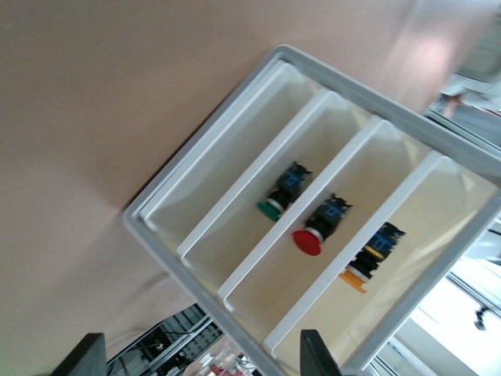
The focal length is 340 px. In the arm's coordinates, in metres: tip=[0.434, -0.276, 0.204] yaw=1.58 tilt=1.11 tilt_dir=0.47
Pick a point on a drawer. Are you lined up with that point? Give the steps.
Drawer: pixel (431, 234)
Where the gripper would land if lowered straight down: (20, 116)
Gap right in the picture ≈ 0.328 m
Gap up in the picture ≈ -0.227 m
Picture right, in the arm's axes = (cos(yaw), sin(yaw)) = (cos(1.58), sin(1.58)) = (-0.009, 1.000)
Picture up, in the arm's axes = (-sin(yaw), cos(yaw)) = (-1.000, -0.009)
Move = gap right · picture right + gap up · picture up = 0.328 · (-0.009, 1.000) + (-0.227) · (-1.000, -0.009) = (0.224, 0.330) m
Target = tip + move = (0.434, -0.276) + (0.224, 0.330) = (0.658, 0.054) m
Distance to move = √(0.224² + 0.330²) = 0.399 m
Lined up (within 0.02 m)? 0.399 ≥ 0.02, so no
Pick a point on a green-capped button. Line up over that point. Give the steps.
Green-capped button: pixel (280, 194)
Where the gripper would land if lowered straight down: (20, 116)
Gap right in the picture ≈ 0.200 m
Gap up in the picture ≈ -0.186 m
Picture right, in the arm's axes = (cos(yaw), sin(yaw)) = (cos(1.58), sin(1.58)) = (-0.009, 1.000)
Picture up, in the arm's axes = (-sin(yaw), cos(yaw)) = (-1.000, -0.009)
Move = gap right · picture right + gap up · picture up = 0.200 · (-0.009, 1.000) + (-0.186) · (-1.000, -0.009) = (0.184, 0.202) m
Target = tip + move = (0.434, -0.276) + (0.184, 0.202) = (0.618, -0.074) m
Distance to move = √(0.184² + 0.202²) = 0.273 m
Lined up already (within 0.02 m)? 0.273 ≥ 0.02, so no
